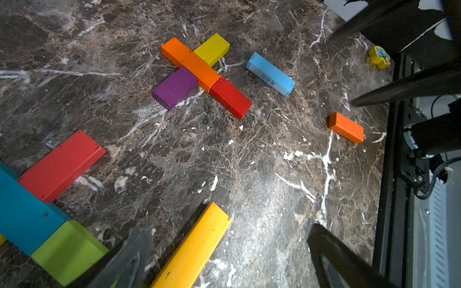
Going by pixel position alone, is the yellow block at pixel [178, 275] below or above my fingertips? below
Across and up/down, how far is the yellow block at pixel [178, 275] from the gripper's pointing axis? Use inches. left by 1.8 in; down by 3.3 in
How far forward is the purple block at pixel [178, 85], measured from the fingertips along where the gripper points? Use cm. 16.2 cm
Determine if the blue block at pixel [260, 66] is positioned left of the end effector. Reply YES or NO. NO
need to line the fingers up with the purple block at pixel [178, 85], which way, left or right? left
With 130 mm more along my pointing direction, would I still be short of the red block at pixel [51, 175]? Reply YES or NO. NO
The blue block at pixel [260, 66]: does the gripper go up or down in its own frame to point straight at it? up
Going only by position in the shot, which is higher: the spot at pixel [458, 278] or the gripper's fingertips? the gripper's fingertips
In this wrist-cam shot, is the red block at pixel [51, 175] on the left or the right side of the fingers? left
